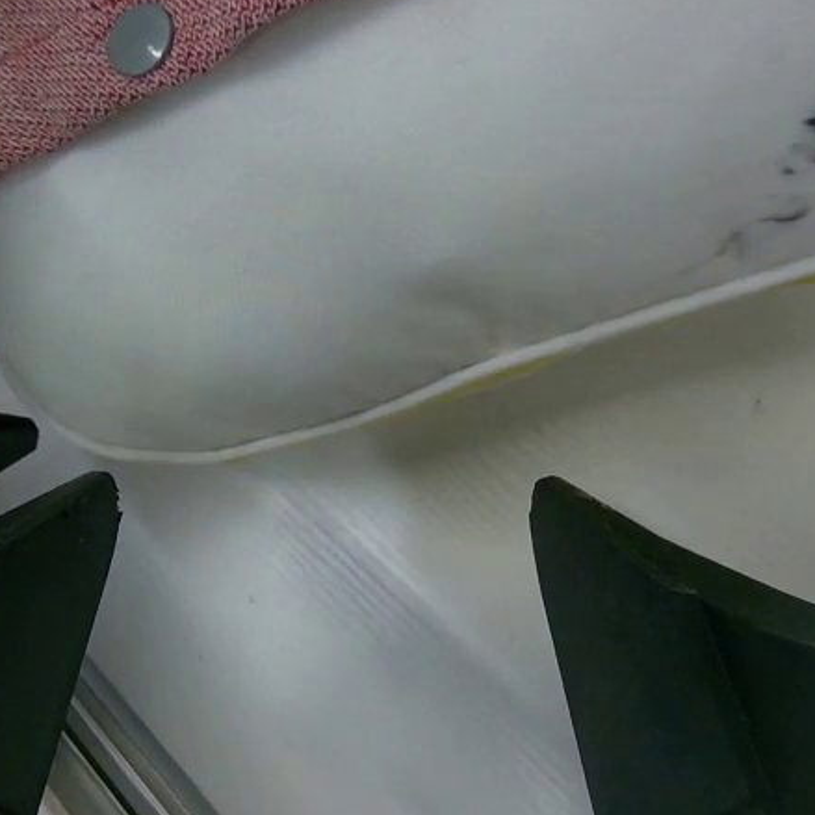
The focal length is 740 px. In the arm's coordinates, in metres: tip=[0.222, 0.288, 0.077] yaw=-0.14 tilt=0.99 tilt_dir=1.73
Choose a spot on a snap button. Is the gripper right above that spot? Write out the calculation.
Snap button: at (140, 36)
Where the gripper would land: (411, 483)
Gap right in the image ~ -0.012 m
Gap up in the image ~ 0.077 m
Image right, in the arm's axes = (cos(yaw), sin(yaw)) = (cos(-0.14), sin(-0.14)) = (0.990, -0.140)
Image up, in the arm's axes = (-sin(yaw), cos(yaw)) = (0.140, 0.990)
Move = gap right * image right + gap up * image up = -0.012 * (0.990, -0.140) + 0.077 * (0.140, 0.990) = (-0.001, 0.078) m
Target = tip + move = (0.222, 0.288) + (-0.001, 0.078) = (0.221, 0.366) m
Length of the move = sqrt((-0.001)**2 + 0.078**2) = 0.078 m
Lined up (within 0.02 m)? 0.078 >= 0.02, so no
